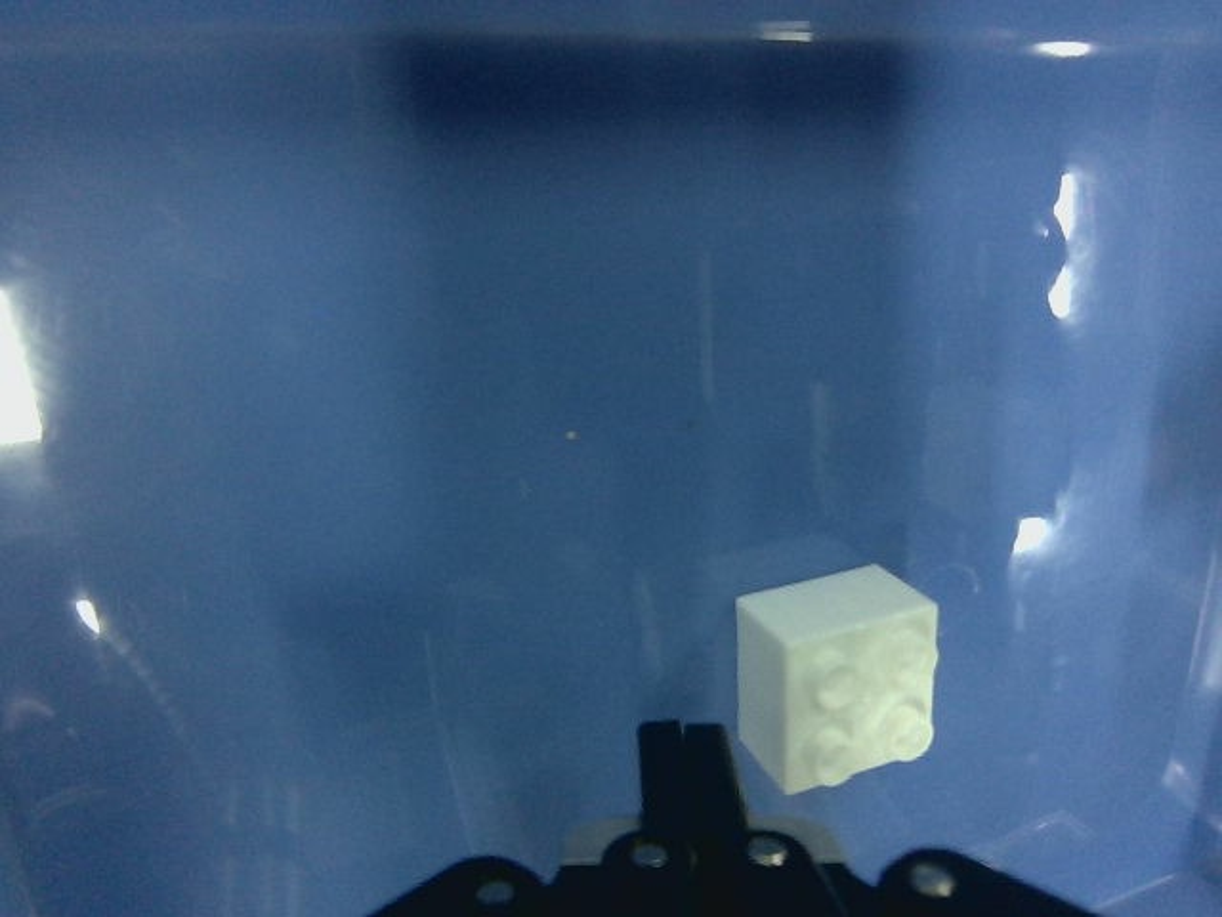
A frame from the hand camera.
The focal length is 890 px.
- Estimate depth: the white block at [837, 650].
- 156 mm
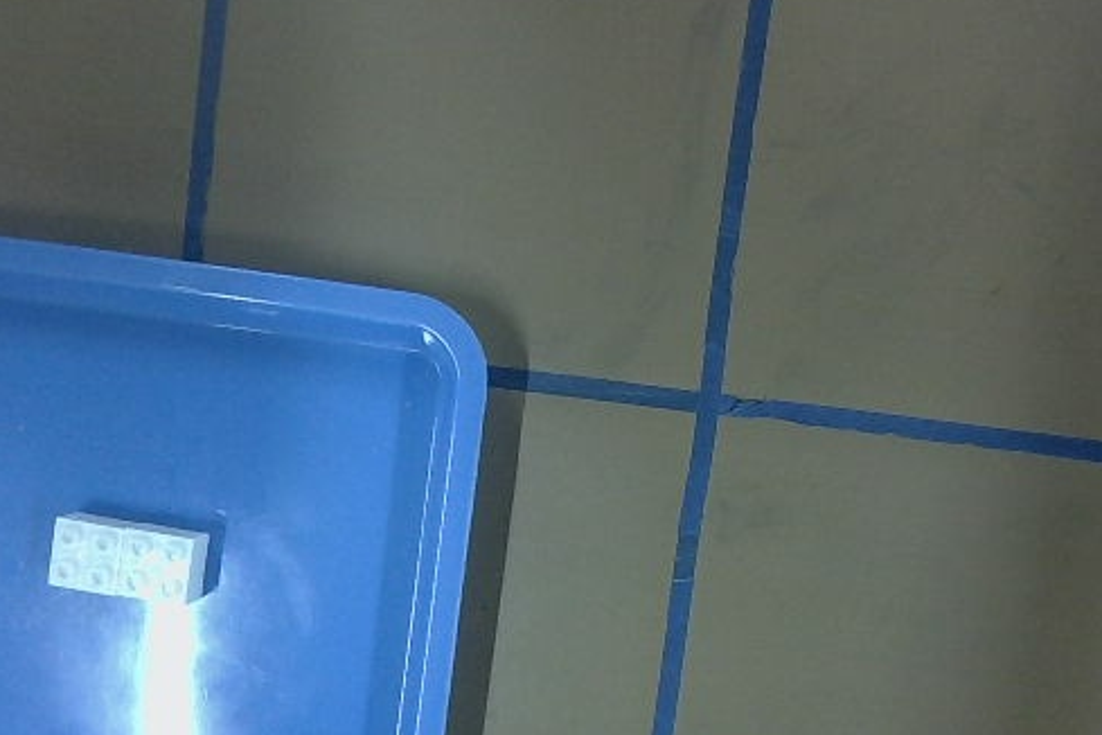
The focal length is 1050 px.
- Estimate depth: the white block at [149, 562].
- 478 mm
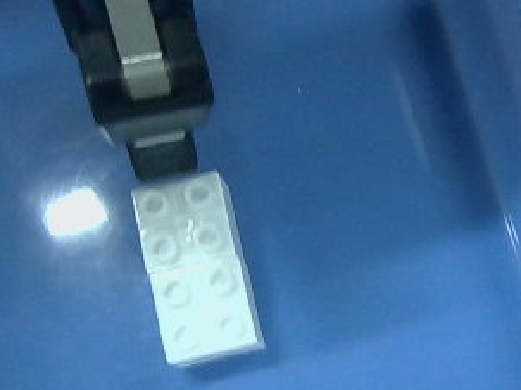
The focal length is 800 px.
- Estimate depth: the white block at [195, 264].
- 279 mm
